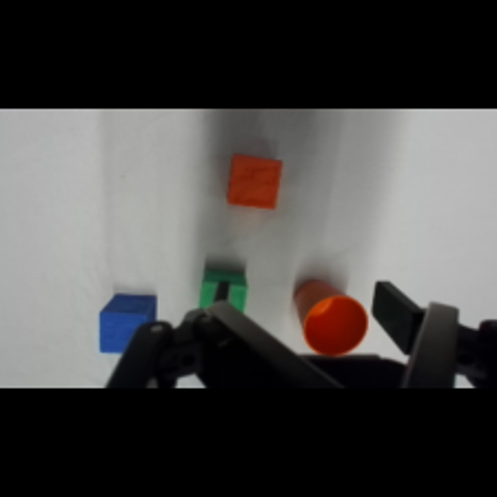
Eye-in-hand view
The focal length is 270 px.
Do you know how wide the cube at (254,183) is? approx. 2.0 in
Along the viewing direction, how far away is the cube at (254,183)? approx. 11.7 in
